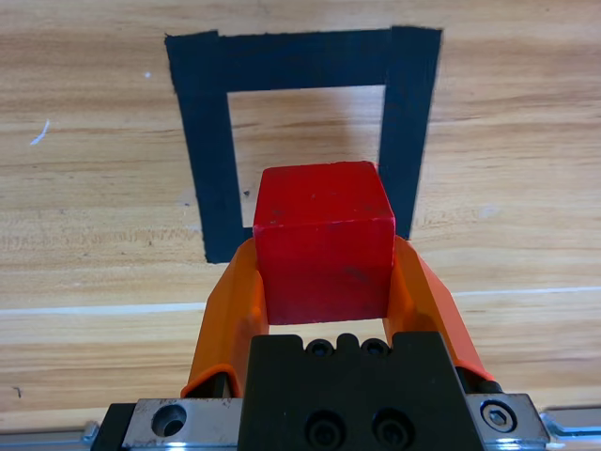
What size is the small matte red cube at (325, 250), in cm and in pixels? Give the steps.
Actual size ≈ 5.4 cm
Endpoints: (319, 165), (331, 320)
Apparent size = √((331 − 319)² + (320 − 165)²) = 155 px
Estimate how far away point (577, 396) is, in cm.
25.8
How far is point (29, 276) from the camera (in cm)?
18.9
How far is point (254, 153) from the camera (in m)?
0.159
